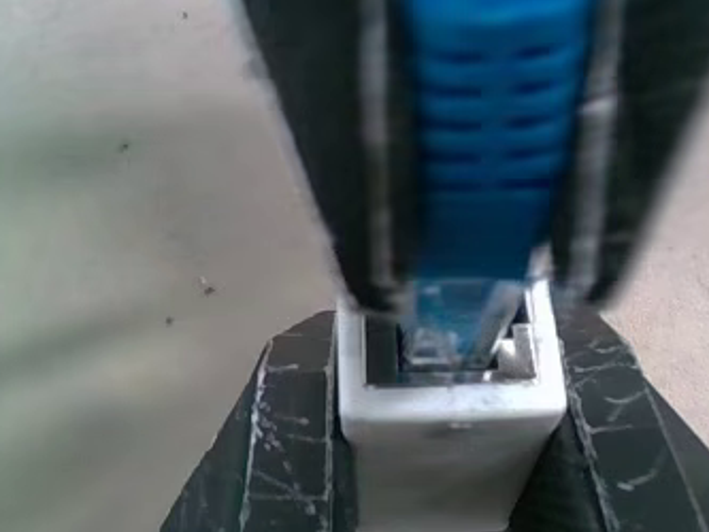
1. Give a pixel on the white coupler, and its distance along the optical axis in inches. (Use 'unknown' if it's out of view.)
(446, 447), 2.9 inches
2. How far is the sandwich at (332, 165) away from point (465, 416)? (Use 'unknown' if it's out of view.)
unknown
